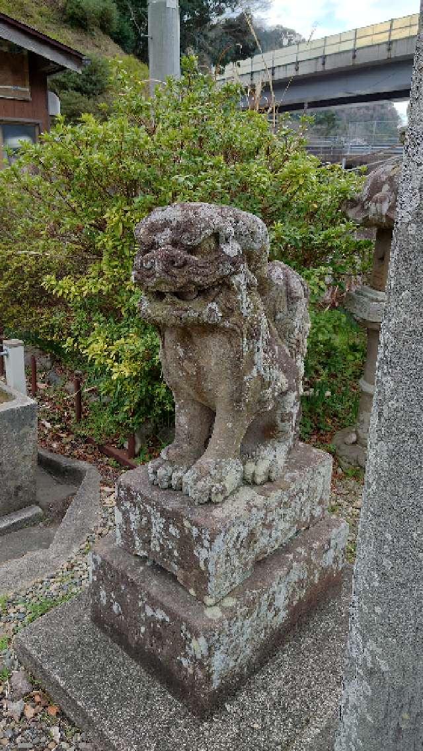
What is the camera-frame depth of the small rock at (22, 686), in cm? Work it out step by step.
Edges: (19, 670), (19, 699)
True size parallel to the image plane ≈ 13.0 cm
Size in the image = 699 − 670 = 29 px
Focal length ≈ 550 px
Depth = focal length × true size / size in the image = 550 × 13.0 / 29 = 246.6 cm
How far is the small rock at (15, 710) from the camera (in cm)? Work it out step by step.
Edges: (17, 700), (17, 721)
True size parallel to the image plane ≈ 8.9 cm
Size in the image = 721 − 700 = 21 px
Depth = focal length × true size / size in the image = 550 × 8.9 / 21 = 233.1 cm
